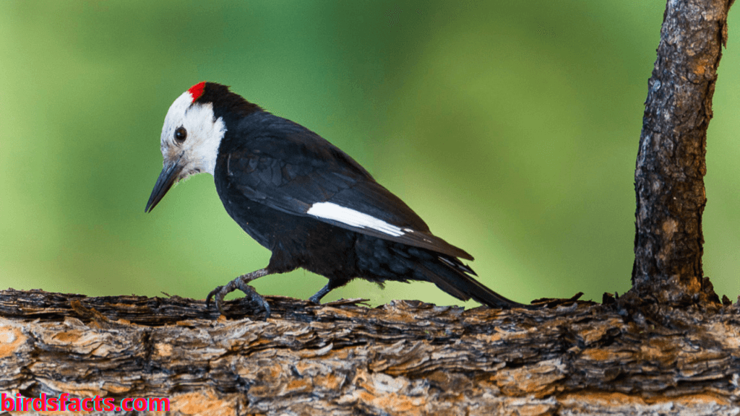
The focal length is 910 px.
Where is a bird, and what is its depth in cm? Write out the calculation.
Pixel: (304, 203)
Edges: (165, 120), (523, 306)
Apparent size = √((523 - 165)² + (306 - 120)²) = 403 px
Physical size ≈ 19.0 cm
Depth = focal length × physical size / apparent size = 910 × 19.0 / 403 = 42.9 cm
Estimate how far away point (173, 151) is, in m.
0.473
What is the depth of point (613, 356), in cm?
37.5
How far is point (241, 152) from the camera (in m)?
0.443
